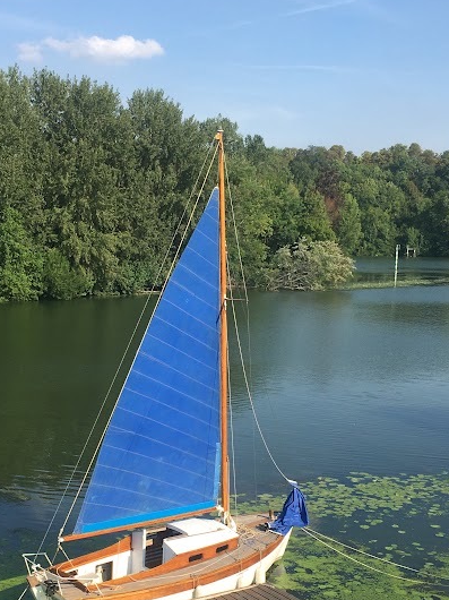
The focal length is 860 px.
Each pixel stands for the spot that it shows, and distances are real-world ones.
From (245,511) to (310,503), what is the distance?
70.2 inches

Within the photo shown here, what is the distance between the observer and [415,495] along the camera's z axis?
22.3 metres

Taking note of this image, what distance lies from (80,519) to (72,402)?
624 inches

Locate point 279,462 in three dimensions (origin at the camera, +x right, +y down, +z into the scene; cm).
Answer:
(163, 476, 2505)

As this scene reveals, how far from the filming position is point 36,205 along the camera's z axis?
65.0m

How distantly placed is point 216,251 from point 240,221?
5858 centimetres

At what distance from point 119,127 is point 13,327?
24863 mm

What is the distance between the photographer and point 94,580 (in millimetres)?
14608

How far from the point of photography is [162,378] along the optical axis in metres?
16.0

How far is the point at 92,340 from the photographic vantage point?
45.6 meters

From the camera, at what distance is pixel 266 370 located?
39.1m

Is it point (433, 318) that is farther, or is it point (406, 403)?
point (433, 318)

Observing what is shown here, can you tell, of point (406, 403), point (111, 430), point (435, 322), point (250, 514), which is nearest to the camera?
point (111, 430)

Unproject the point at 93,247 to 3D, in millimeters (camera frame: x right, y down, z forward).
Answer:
(-10031, -3980, 66268)

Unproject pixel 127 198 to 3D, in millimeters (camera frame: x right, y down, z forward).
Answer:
(-7833, -8059, 70192)

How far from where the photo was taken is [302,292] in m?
77.0

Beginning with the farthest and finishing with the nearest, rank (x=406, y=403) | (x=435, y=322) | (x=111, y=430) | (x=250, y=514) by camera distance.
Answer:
(x=435, y=322)
(x=406, y=403)
(x=250, y=514)
(x=111, y=430)

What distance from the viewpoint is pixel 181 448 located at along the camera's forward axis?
1647 centimetres

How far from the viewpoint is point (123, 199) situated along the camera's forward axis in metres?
70.0

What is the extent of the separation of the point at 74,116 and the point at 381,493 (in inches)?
2027

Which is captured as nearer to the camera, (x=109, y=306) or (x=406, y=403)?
(x=406, y=403)

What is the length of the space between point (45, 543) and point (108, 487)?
3614 millimetres

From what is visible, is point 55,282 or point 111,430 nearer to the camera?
point 111,430
